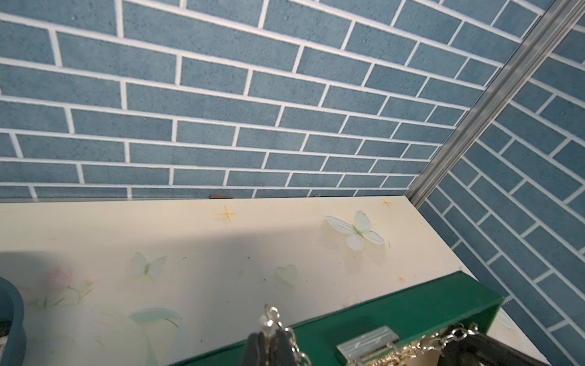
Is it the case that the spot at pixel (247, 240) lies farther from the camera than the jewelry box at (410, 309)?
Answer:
Yes.
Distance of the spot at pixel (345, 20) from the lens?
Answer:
35.6 centimeters or so.
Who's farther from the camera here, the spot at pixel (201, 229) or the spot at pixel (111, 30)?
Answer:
The spot at pixel (201, 229) is farther.
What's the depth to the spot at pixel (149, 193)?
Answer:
I'd estimate 41.2 centimeters.
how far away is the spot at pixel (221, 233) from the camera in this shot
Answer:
I'd say 40.6 centimeters.
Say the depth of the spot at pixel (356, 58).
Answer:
39.9 centimeters, roughly.
